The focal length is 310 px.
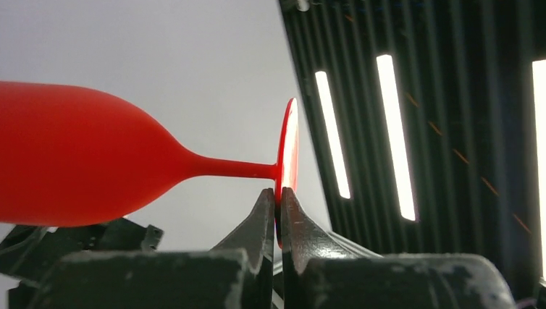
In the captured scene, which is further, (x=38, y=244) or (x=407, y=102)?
(x=407, y=102)

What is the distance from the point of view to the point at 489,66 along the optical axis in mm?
1438

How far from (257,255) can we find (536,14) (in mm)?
1733

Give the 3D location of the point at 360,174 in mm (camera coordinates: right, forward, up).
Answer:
(752, 2639, -173)

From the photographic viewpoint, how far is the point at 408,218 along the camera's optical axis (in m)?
2.247

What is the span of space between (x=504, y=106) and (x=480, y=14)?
1.516 ft

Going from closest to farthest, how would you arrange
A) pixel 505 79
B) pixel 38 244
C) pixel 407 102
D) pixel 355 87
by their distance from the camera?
1. pixel 38 244
2. pixel 505 79
3. pixel 407 102
4. pixel 355 87

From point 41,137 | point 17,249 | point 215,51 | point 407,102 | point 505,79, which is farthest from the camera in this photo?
point 407,102

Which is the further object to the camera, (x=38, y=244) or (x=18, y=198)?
(x=38, y=244)

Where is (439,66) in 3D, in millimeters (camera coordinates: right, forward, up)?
(906, 1662, 481)

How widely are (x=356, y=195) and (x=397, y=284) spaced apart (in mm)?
2876

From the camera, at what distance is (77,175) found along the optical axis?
0.129 meters

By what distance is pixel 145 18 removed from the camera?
760mm

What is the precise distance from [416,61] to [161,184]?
1948mm

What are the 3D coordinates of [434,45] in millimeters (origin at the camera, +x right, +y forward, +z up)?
(868, 1642, 589)

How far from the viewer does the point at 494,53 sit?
1.404m

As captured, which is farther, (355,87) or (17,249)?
(355,87)

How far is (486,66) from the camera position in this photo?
145.1 cm

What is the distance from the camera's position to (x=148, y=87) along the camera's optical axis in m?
0.774

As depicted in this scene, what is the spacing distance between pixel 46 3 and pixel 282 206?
2.691 ft

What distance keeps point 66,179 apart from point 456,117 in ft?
6.421

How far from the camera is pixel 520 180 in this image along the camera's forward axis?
1518 mm

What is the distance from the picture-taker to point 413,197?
2.137 meters
